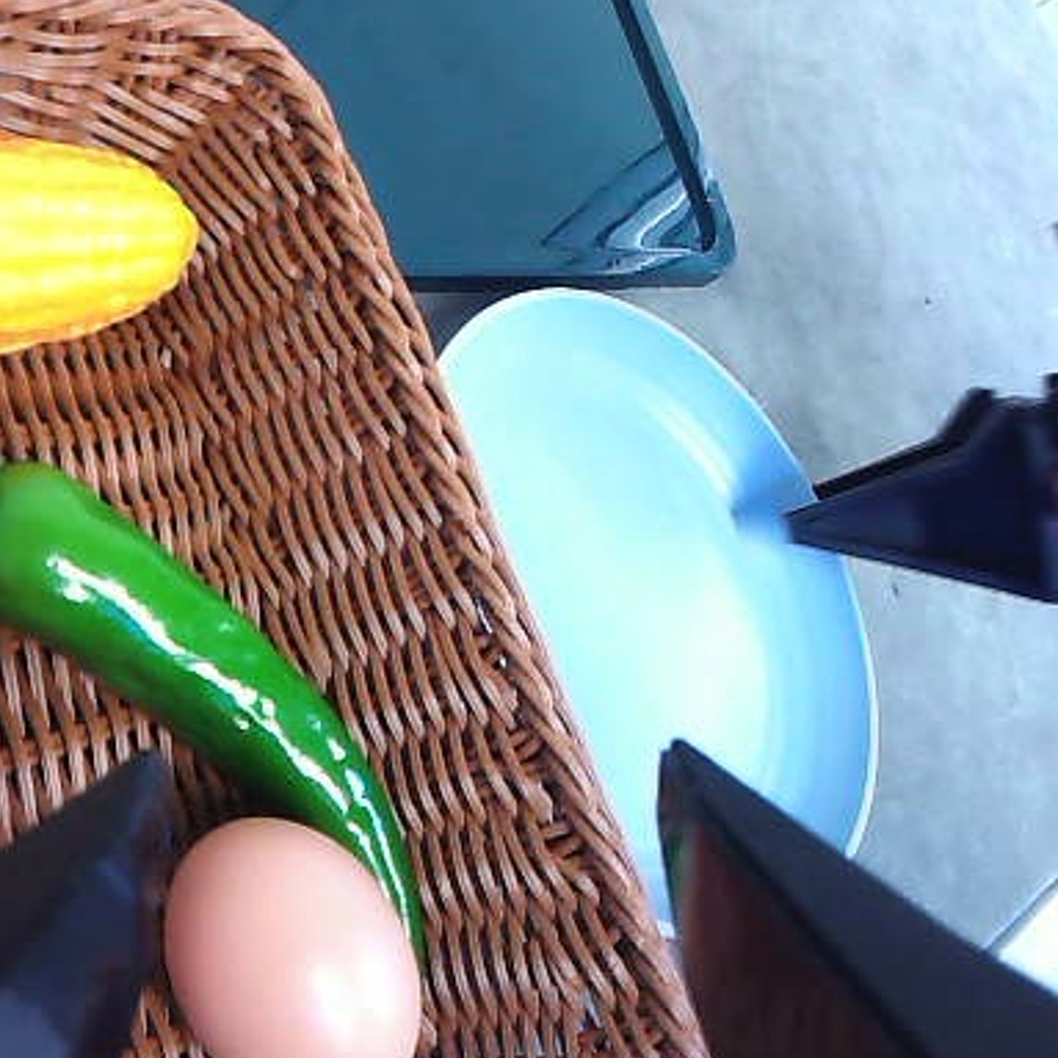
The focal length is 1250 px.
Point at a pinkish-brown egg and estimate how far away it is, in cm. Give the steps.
Pixel: (294, 976)
Opposite edges: (189, 1021), (397, 917)
Size in the image = √((397 − 189)² + (1021 − 917)²) = 233 px
True size ≈ 4.4 cm
Depth = focal length × true size / size in the image = 1250 × 4.4 / 233 = 23.6 cm
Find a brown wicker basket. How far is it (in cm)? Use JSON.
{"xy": [269, 421], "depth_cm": 30.7}
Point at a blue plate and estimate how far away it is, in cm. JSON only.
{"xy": [645, 484], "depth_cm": 43.8}
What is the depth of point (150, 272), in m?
0.28
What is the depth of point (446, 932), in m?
0.29
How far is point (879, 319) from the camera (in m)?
0.60
